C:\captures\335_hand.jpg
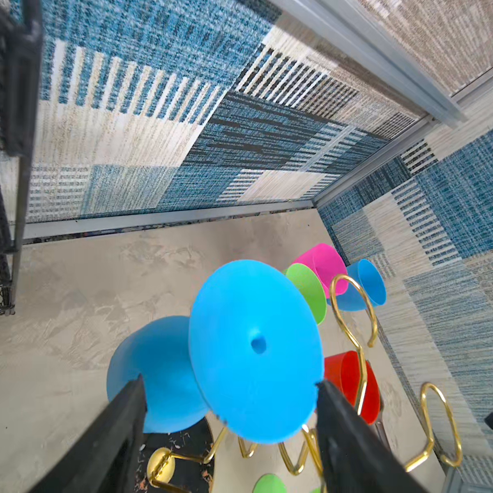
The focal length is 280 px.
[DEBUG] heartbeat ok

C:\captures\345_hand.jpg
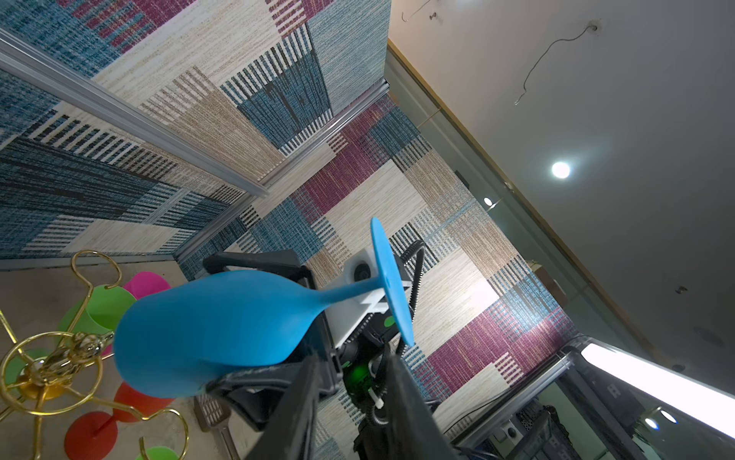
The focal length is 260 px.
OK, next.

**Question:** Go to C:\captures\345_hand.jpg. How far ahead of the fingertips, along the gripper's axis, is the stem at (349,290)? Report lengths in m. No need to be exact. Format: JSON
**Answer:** {"answer_m": 0.06}

